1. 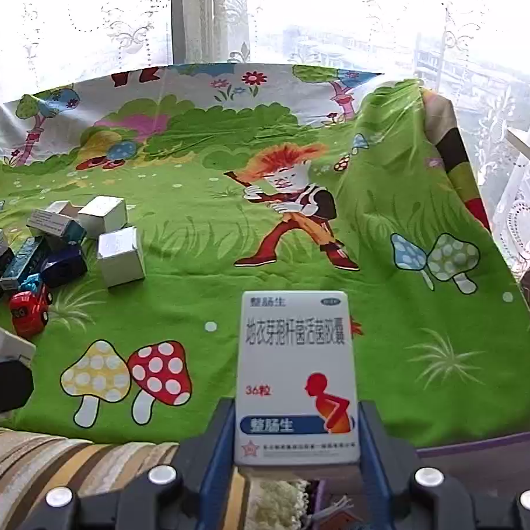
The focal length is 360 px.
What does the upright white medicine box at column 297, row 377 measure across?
Best guess: 0.039 m.
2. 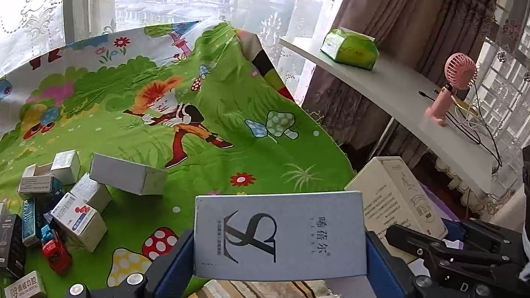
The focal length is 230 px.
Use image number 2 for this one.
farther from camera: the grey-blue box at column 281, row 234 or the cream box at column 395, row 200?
The cream box, it's more distant.
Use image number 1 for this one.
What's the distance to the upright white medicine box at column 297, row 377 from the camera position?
0.116 m.
